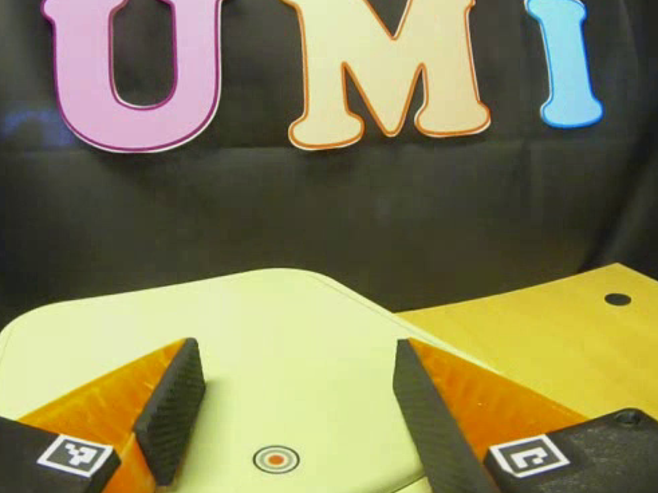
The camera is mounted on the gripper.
farther one between point (497, 56) and point (601, 130): Point (601, 130)
point (408, 86) depth from viewpoint: 59.2 cm
point (78, 129) depth estimate: 51.0 cm
deeper object, point (361, 139) vs point (534, 307): Point (534, 307)
camera-to-point (370, 182) distance: 64.0 cm
